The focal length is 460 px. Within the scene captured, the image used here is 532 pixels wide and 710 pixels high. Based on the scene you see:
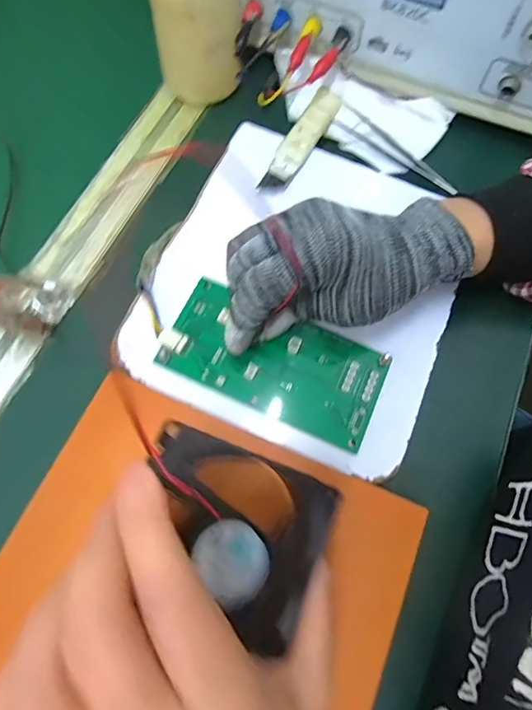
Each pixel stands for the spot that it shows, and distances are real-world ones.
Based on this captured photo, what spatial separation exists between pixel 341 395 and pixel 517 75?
27.0cm

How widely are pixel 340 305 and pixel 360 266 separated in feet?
0.081

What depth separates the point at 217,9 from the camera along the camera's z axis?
0.309m

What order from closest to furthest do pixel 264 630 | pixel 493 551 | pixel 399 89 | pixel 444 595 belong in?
pixel 264 630
pixel 493 551
pixel 444 595
pixel 399 89

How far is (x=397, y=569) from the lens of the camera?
249mm

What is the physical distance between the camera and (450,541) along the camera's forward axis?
0.278 meters

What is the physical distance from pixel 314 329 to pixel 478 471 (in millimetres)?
136

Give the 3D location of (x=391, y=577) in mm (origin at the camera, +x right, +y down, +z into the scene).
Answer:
(66, 116, 247)

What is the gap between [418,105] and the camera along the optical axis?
1.161 ft

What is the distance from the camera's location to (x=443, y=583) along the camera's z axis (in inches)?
10.73

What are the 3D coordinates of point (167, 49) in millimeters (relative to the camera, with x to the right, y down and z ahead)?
(-75, -234, 344)

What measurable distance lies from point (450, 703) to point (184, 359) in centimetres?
21.5

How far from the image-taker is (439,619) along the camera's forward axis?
26.8 cm

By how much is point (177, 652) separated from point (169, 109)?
1.235 ft

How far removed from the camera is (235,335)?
0.840 feet

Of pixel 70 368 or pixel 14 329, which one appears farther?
pixel 70 368

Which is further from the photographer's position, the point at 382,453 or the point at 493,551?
the point at 382,453

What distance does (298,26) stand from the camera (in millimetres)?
354

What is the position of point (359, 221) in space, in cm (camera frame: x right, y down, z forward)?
(4.9, -7.1, 23.7)

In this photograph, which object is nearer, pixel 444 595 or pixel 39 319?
pixel 444 595

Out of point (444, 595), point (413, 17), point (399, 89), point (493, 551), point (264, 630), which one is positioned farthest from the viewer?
point (399, 89)

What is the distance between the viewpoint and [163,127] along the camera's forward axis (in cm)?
37.3

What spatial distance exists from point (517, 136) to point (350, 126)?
0.440 ft
